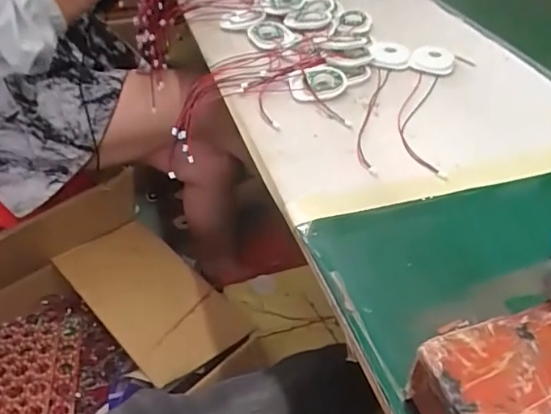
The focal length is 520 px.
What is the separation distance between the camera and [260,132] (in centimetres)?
46.4

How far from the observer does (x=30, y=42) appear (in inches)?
21.30

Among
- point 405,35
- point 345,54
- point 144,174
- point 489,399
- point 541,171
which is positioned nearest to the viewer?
point 489,399

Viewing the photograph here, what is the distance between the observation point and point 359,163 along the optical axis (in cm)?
45.3

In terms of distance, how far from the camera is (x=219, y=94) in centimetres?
52.8

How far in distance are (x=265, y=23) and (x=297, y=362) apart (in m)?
0.401

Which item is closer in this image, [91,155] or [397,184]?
[397,184]

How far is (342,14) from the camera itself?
0.688 m

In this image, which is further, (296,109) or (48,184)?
(48,184)

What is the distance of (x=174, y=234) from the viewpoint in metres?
1.401

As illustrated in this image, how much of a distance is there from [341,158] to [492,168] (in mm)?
128

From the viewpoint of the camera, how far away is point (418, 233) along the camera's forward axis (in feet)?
1.298

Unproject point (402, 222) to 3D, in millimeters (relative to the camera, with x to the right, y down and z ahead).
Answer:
(98, 12, 402)

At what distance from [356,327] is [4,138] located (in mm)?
637

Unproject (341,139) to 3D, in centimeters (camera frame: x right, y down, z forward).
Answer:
(6.0, -6.2, 47.6)

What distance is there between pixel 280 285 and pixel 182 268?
0.324 m

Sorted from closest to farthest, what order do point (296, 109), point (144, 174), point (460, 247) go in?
point (460, 247) < point (296, 109) < point (144, 174)

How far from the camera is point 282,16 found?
65.2 cm

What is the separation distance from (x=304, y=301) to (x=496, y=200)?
2.404ft

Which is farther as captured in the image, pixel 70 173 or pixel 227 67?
pixel 70 173

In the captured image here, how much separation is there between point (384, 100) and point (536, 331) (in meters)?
0.319

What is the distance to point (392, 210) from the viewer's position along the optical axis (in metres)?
0.410

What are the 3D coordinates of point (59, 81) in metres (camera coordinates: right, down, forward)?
(-0.309, -0.179, 0.745)
